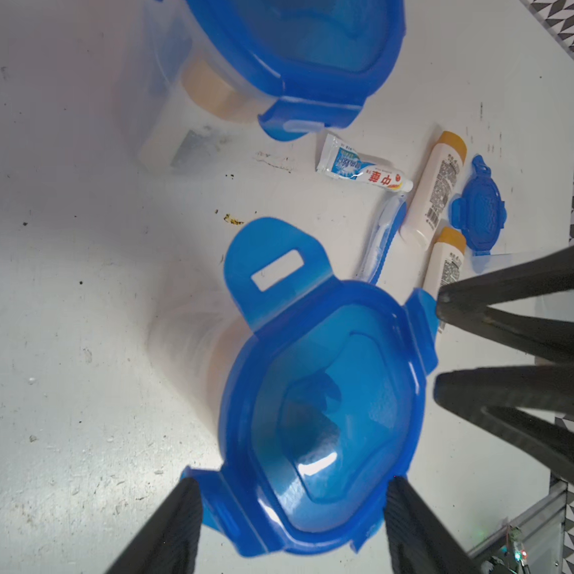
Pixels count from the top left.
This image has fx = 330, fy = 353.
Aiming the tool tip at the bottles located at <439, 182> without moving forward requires 16.1 cm right and 3.2 cm up.
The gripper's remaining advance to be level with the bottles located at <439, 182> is 28.8 cm.
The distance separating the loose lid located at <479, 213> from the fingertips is 42.1 cm.
